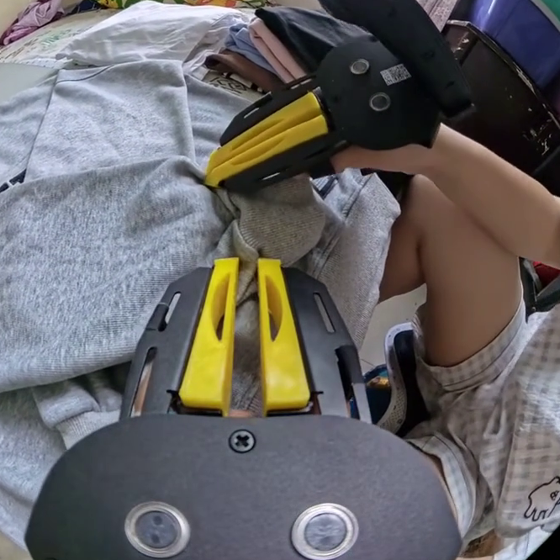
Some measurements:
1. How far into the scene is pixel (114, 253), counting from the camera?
16.9 cm
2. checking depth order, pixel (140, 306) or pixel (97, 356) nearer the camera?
Pixel (97, 356)
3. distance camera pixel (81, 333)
12.2 cm
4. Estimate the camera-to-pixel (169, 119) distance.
24.6 cm
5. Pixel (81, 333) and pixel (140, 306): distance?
4.8 cm
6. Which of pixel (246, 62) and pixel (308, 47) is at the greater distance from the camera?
Pixel (246, 62)
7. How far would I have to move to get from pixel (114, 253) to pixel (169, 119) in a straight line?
20.8 cm
